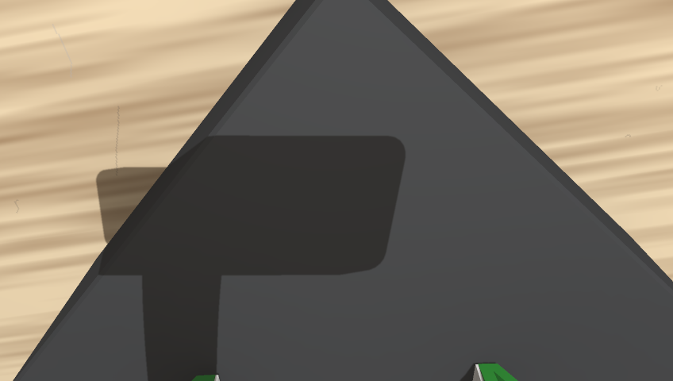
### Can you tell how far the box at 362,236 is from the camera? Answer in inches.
3.4 in

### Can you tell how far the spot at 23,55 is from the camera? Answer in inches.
4.8 in

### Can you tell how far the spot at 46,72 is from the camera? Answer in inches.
4.9 in

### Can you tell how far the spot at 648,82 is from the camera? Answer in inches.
5.0 in

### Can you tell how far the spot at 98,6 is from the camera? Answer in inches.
4.6 in

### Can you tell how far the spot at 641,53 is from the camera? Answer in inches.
4.9 in

